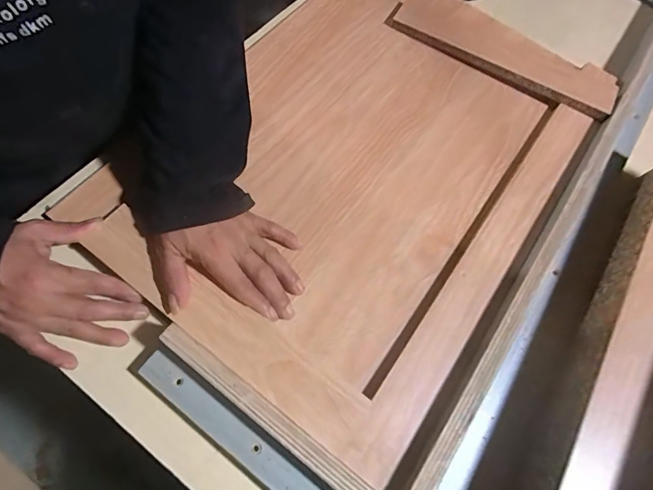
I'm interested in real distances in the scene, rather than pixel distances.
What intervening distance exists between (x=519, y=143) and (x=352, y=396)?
363 millimetres

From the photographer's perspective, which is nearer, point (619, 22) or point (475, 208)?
point (475, 208)

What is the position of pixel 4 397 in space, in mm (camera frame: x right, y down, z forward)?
(-826, 389, 992)

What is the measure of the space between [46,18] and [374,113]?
1.203 ft

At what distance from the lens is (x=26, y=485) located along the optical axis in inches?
33.87

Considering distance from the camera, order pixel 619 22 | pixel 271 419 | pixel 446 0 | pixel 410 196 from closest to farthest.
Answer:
pixel 271 419
pixel 410 196
pixel 446 0
pixel 619 22

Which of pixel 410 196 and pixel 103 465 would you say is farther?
pixel 103 465

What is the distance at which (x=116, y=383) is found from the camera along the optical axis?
34.2cm

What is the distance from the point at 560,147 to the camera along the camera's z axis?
0.508m

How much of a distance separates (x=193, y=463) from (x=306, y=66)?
17.71 inches

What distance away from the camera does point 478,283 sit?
1.366ft

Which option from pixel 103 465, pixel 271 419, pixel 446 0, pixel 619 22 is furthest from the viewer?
pixel 103 465

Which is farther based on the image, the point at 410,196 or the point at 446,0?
the point at 446,0

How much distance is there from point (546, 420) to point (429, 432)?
0.120 metres

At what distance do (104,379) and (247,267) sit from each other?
15.6 centimetres

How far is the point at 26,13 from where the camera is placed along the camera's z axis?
7.73 inches

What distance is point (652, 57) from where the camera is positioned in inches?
22.09

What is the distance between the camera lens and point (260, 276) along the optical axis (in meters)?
0.358

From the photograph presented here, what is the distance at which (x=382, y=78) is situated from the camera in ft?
1.726

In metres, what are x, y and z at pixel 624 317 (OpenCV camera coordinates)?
(0.256, 0.063, 0.374)

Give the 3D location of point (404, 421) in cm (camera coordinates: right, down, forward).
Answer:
(6.4, 14.8, 35.1)

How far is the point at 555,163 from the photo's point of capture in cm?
49.6

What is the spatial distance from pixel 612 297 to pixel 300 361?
0.990ft
